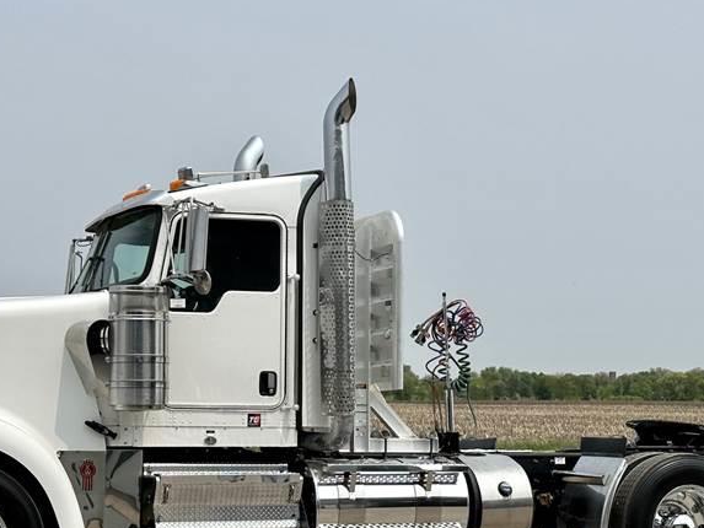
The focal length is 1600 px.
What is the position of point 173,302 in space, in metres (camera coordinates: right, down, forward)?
(-1.33, 0.29, 11.95)

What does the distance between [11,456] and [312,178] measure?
3229mm

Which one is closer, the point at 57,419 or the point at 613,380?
the point at 57,419

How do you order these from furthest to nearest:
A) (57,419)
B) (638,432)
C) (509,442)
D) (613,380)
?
1. (613,380)
2. (509,442)
3. (638,432)
4. (57,419)

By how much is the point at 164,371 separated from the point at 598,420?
149 feet

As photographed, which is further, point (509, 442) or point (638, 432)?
point (509, 442)

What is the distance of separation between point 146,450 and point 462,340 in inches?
118

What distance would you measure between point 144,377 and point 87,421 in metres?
0.63

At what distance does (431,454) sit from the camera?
42.7 ft

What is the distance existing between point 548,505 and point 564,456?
444mm

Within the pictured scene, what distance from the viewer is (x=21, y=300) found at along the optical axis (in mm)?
11761

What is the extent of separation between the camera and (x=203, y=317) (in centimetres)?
1203

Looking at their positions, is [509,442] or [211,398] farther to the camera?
[509,442]

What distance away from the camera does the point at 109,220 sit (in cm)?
1286

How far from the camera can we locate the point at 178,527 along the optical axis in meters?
11.6

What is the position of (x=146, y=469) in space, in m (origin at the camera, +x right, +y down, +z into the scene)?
(-1.51, 1.51, 11.71)

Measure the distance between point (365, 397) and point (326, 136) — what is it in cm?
209

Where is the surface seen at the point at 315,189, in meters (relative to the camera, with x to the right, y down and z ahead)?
(-0.29, -0.58, 12.54)

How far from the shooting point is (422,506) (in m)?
12.3

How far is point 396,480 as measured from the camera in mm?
12311

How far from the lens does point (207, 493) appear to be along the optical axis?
11.7 metres

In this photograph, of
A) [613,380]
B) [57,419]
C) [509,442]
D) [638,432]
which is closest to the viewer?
[57,419]

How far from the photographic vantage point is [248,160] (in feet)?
42.6
